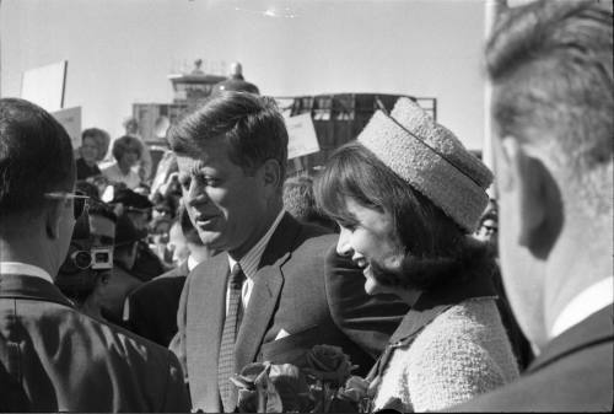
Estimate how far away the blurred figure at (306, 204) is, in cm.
473.0
